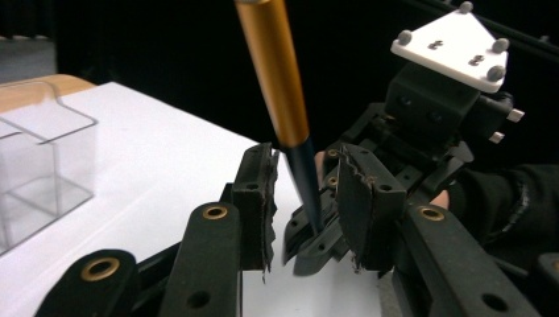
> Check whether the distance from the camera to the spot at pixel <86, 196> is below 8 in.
no
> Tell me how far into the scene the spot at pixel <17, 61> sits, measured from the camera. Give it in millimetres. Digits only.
1761
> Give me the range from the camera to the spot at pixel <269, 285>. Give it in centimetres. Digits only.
27.5
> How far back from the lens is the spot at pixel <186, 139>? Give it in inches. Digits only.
17.4
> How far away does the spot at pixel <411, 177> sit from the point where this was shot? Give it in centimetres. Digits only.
16.7
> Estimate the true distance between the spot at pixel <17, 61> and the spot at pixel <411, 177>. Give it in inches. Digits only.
94.8
